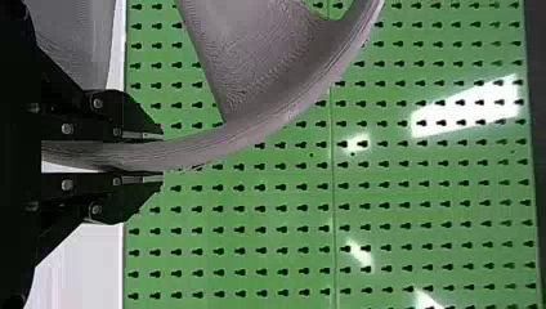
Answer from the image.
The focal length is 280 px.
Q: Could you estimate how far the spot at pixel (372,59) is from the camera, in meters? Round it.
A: Close to 0.68 m.
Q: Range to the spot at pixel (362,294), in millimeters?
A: 647 mm or so.
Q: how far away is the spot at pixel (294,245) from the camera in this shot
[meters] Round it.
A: Looks like 0.65 m.
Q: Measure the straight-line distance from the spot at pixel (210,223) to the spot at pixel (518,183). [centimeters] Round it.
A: They're about 75 cm apart.
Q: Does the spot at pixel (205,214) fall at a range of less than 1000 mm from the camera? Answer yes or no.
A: Yes.
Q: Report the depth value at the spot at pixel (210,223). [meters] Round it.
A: Somewhere near 0.65 m.
